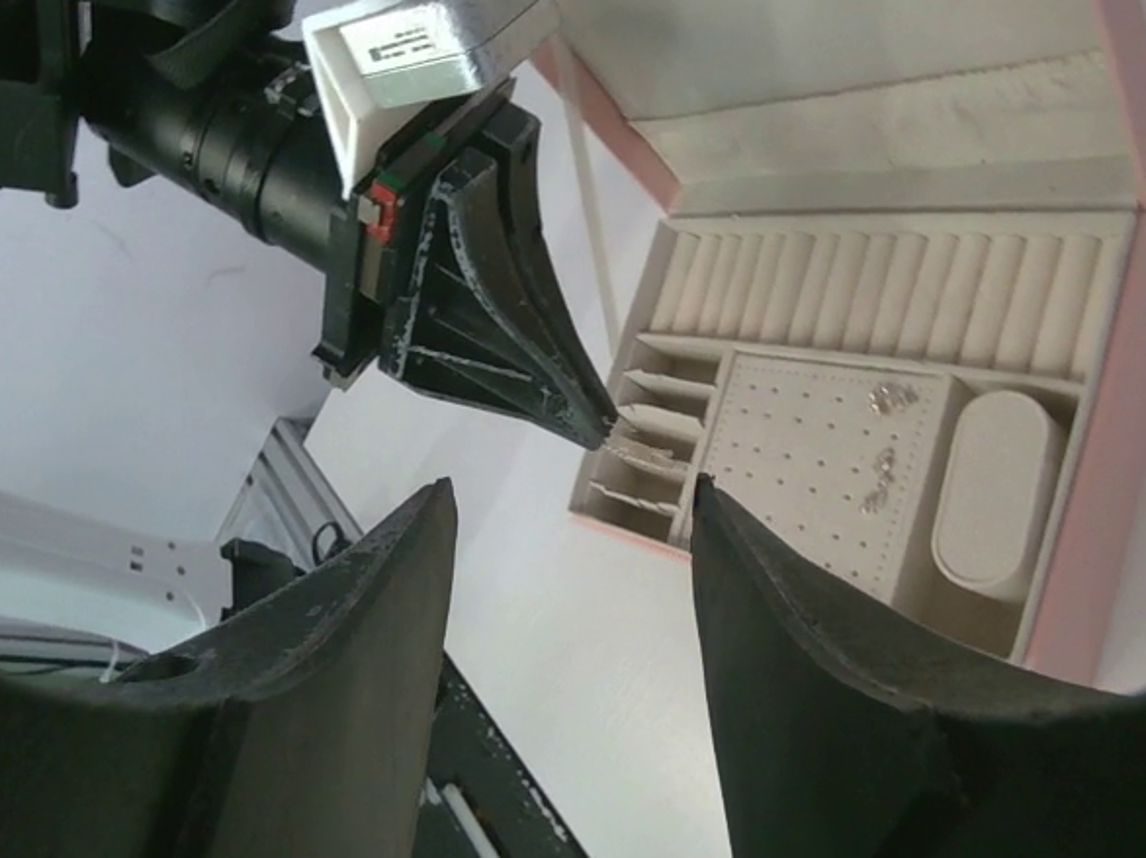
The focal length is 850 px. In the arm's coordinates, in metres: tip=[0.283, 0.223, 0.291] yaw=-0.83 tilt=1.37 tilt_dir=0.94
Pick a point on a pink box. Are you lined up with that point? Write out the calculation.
Pink box: pixel (830, 75)
Where the gripper would land if lowered straight down: (987, 621)
Error right in the picture: about -0.003 m
Error up in the picture: about 0.205 m
Picture right, in the arm's axes = (cos(yaw), sin(yaw)) = (cos(-0.83), sin(-0.83)) = (0.675, -0.738)
Picture up, in the arm's axes = (-sin(yaw), cos(yaw)) = (0.738, 0.675)
Move = error right * picture right + error up * picture up = -0.003 * (0.675, -0.738) + 0.205 * (0.738, 0.675) = (0.149, 0.141) m
Goal = tip + move = (0.283, 0.223) + (0.149, 0.141) = (0.432, 0.364) m
Distance to move = sqrt(0.149^2 + 0.141^2) = 0.205 m
Lined up (within 0.02 m)? 0.205 >= 0.02, so no
